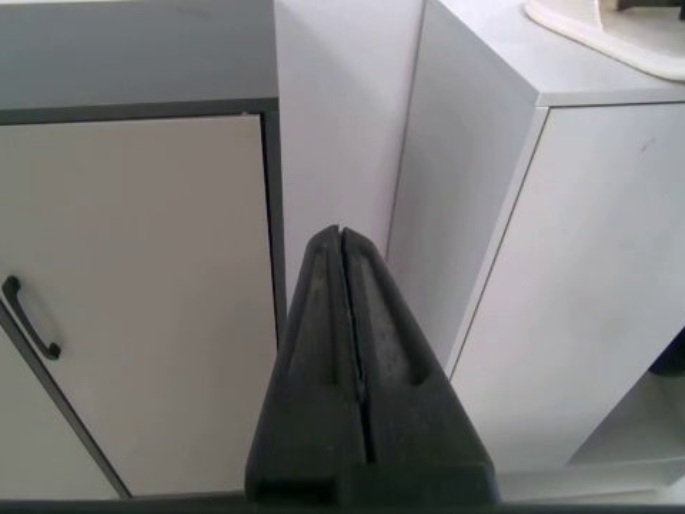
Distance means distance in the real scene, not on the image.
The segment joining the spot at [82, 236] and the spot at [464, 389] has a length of 42 cm.
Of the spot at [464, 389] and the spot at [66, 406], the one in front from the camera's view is the spot at [66, 406].
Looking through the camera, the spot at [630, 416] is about 77 cm away.
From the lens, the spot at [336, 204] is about 66 cm away.
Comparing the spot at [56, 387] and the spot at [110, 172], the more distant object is the spot at [56, 387].
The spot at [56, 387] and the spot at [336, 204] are 41 cm apart.
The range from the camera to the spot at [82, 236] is 33 cm.
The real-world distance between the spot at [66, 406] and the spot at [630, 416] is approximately 81 cm.
